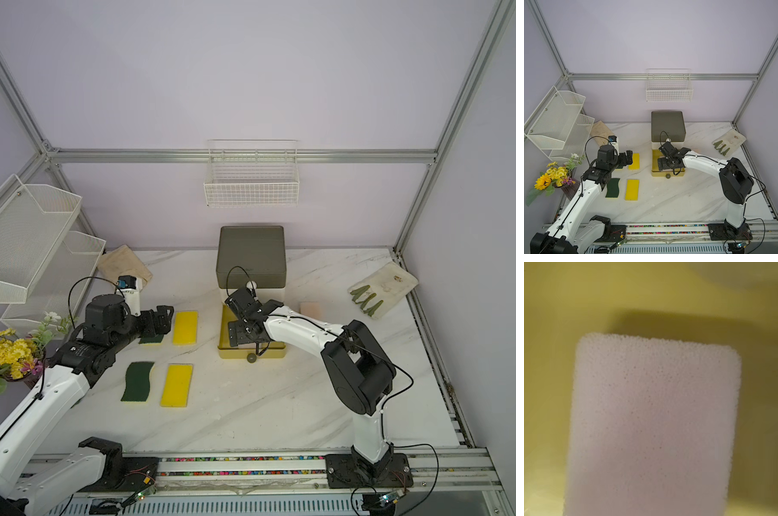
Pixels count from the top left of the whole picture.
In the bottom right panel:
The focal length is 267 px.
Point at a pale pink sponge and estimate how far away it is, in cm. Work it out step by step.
Position in the image: (649, 468)
Edge pixels: (566, 467), (728, 485)
Apparent size = √((728 − 566)² + (485 − 467)²) = 163 px
Actual size ≈ 7.1 cm
Distance = focal length × actual size ÷ apparent size = 267 × 7.1 ÷ 163 = 11.6 cm
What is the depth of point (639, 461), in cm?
11.5
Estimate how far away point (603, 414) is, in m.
0.116
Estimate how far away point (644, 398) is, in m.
0.114
